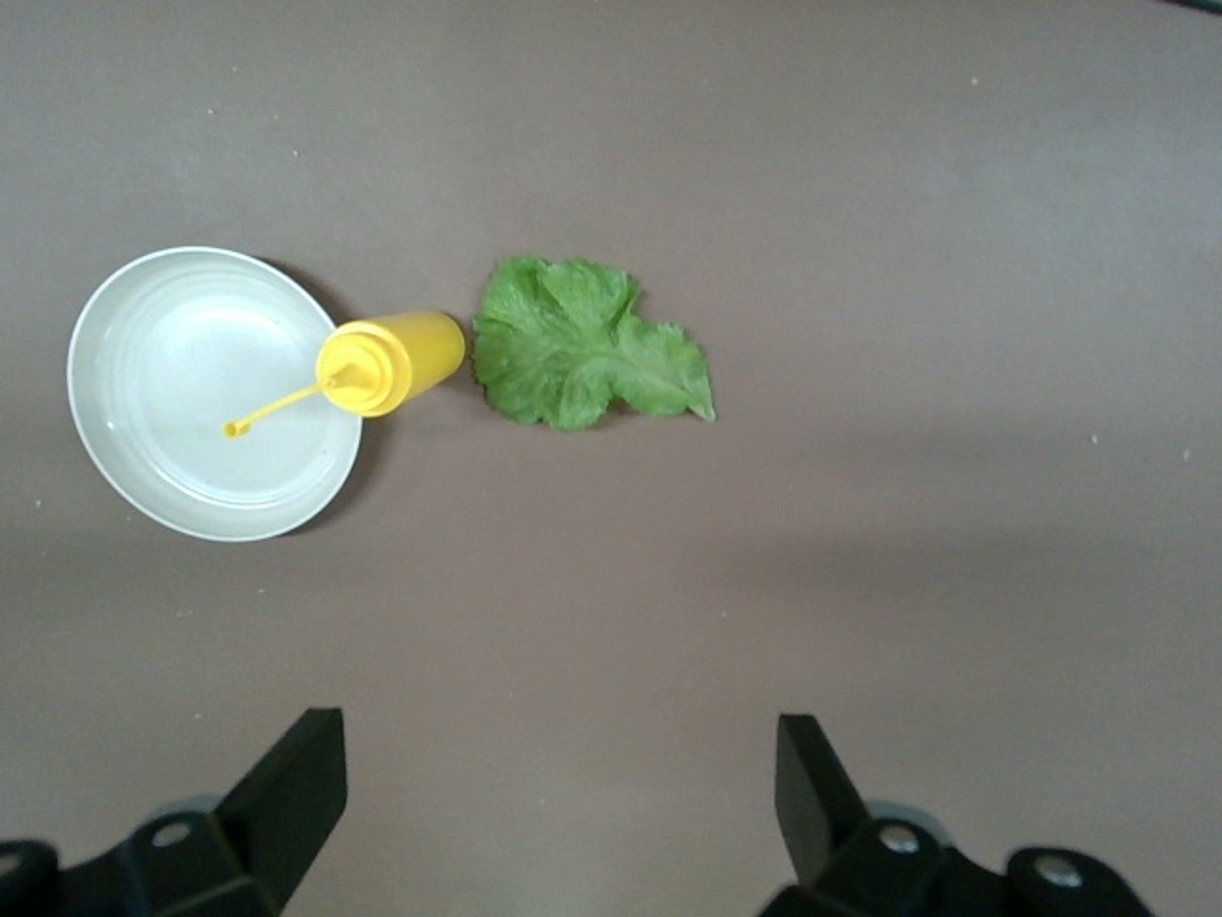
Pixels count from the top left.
Question: how far is the bottle from the camera along each axis (x right, y down, z forward)? give three numbers in millimetres.
Answer: (-109, -47, 359)

Question: What is the camera-relative position of the leaf, in millimetres, with the axes x right, y down, z forward?
Answer: (-21, -75, 490)

